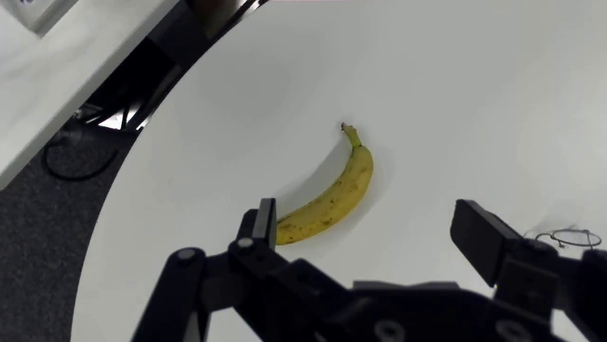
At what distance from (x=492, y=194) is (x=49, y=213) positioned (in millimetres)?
1362

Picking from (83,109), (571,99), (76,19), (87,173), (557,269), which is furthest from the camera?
(87,173)

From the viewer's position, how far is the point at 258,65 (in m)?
0.411

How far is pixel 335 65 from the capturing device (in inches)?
16.29

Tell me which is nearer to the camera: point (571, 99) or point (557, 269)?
point (557, 269)

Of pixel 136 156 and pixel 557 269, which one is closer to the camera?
pixel 557 269

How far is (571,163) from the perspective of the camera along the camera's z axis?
429mm

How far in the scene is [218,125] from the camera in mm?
412

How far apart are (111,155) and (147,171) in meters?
0.880

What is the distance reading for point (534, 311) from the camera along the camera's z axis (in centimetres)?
7.8

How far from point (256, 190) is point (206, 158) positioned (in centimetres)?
7.4

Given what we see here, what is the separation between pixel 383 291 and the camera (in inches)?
3.42

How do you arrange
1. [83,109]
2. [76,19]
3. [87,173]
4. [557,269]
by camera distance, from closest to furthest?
[557,269] → [76,19] → [83,109] → [87,173]

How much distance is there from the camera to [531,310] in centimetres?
7.8

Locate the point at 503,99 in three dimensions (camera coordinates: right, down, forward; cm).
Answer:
(26.7, -9.2, 42.2)

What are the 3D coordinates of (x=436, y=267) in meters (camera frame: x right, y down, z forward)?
(0.181, 0.126, 0.425)

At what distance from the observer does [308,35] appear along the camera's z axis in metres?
0.412

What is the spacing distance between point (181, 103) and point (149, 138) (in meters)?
0.060

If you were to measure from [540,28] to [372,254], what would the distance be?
36.5 cm

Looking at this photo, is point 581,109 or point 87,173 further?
point 87,173

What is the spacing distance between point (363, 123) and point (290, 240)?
17.4cm

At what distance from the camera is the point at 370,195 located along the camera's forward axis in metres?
0.420

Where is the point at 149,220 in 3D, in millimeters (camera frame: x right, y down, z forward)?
(-189, 63, 412)
